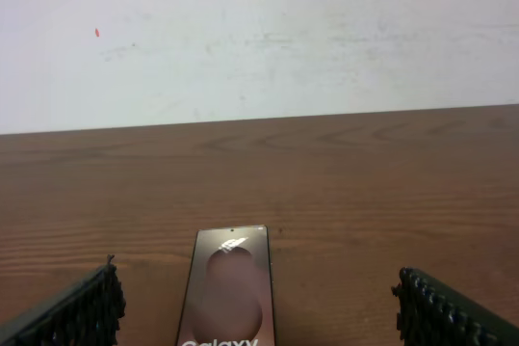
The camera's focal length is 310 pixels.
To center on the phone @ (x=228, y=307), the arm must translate left.
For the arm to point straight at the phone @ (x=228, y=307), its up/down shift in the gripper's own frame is 14.7 cm down.
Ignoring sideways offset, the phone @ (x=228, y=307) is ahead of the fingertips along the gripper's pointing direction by 11.7 cm.
